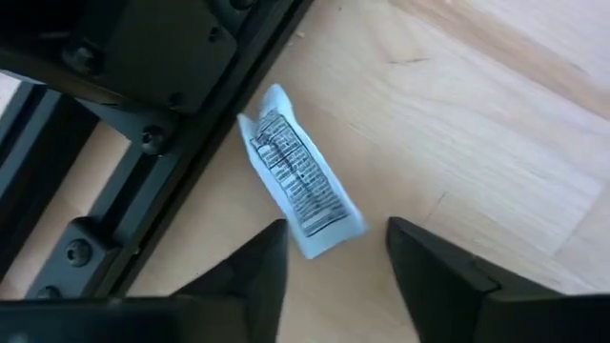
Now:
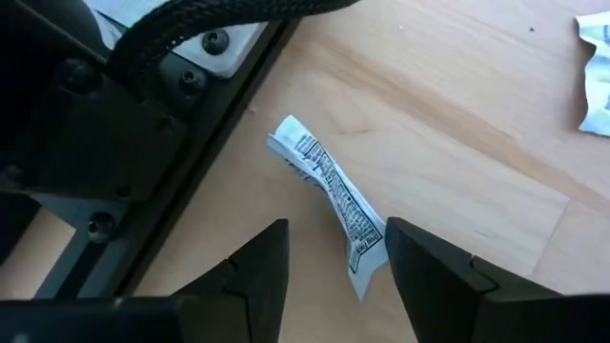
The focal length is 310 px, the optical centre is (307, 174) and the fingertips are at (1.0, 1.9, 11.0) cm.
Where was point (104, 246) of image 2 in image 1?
[155, 158]
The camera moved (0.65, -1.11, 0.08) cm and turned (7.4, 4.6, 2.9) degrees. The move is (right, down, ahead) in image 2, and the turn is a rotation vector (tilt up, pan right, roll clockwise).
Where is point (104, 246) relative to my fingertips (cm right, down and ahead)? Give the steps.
In image 1: (155, 158)
Lens distortion: small
With the camera's turn undone = (155, 158) rotated by (-7.4, -4.6, -2.9) degrees = (123, 207)
Parallax in y = 207 - 246 = -39 px
Pixels from centre = 207 - 174 = 33 px
Depth = (focal length * move down - pixels from centre * move ahead) / parallax = (310 * (-1.11) - 33 * 0.08) / (-39) = (-344.1 - 2.64) / (-39) = -346.74 / (-39) = 8.9 cm
Right of the camera = (x - centre x) * depth / focal length = (104 - 307) * 8.9 / 310 = -5.8 cm
Down from the camera = (y - centre y) * depth / focal length = (246 - 174) * 8.9 / 310 = 2.1 cm
From the fingertips = (right, down, depth) - fingertips = (-5.8, 2.1, 8.9) - (1.0, 1.9, 11.0) = (-6.8, 0.2, -2.1) cm
Between the fingers? no
